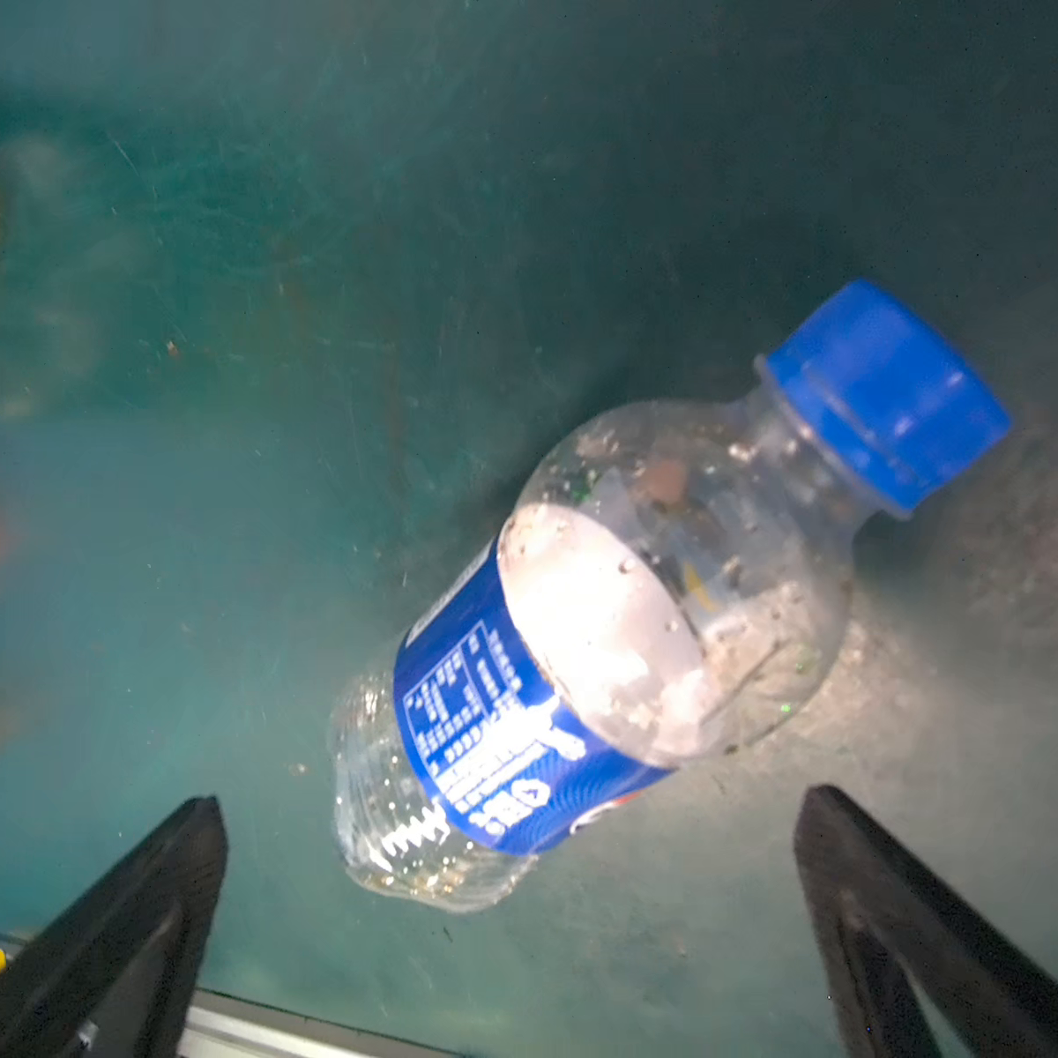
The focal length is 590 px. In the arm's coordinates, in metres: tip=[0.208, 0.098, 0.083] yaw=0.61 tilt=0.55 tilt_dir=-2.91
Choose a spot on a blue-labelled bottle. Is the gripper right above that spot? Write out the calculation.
Blue-labelled bottle: at (601, 659)
Spot straight below the gripper: (524, 763)
Offset right in the picture ≈ 0.013 m
Offset up in the picture ≈ 0.022 m
Picture right, in the arm's axes = (cos(yaw), sin(yaw)) = (cos(0.61), sin(0.61)) = (0.820, 0.573)
Picture up, in the arm's axes = (-sin(yaw), cos(yaw)) = (-0.573, 0.820)
Move = offset right * picture right + offset up * picture up = 0.013 * (0.820, 0.573) + 0.022 * (-0.573, 0.820) = (-0.002, 0.025) m
Goal = tip + move = (0.208, 0.098) + (-0.002, 0.025) = (0.206, 0.123) m
Length of the move = sqrt((-0.002)^2 + 0.025^2) = 0.025 m
Lined up (within 0.02 m)? 0.025 >= 0.02, so no
